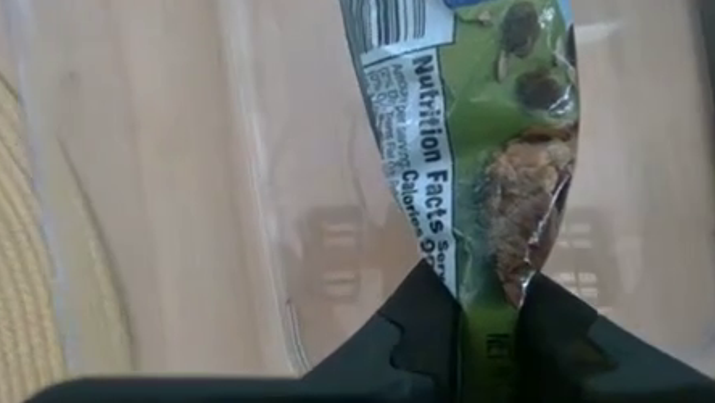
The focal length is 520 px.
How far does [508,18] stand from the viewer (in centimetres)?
7.8

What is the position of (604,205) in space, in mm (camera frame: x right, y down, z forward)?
(75, 1, 150)

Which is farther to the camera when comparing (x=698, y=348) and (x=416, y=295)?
(x=698, y=348)

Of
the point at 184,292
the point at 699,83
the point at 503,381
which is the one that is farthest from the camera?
the point at 184,292

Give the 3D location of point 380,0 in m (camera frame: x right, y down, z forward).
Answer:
(0.004, -0.032, 0.083)

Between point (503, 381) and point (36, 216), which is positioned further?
point (36, 216)

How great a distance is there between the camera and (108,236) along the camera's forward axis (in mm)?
178

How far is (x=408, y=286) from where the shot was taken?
0.283ft

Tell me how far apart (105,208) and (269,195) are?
55 millimetres

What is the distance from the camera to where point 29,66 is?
7.16 inches

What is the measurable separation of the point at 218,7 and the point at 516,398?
0.15m

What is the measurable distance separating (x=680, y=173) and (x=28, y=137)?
20.7 centimetres

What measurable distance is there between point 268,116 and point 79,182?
66 millimetres

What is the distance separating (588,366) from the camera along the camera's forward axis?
59 millimetres

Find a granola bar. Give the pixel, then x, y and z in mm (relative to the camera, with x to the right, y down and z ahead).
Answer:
[469,99], at (18, -16, 79)

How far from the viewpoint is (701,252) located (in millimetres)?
145

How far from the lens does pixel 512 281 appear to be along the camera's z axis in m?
0.08

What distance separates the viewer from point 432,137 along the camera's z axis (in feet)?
0.27
